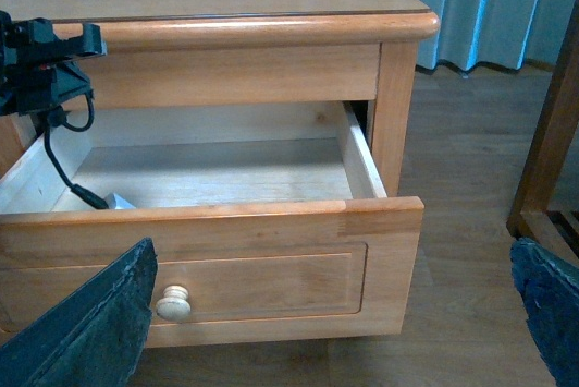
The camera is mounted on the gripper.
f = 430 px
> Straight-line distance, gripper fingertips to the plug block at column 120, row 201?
15.1 inches
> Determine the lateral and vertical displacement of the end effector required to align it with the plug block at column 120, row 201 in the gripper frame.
7.2 inches left, then 7.6 inches down
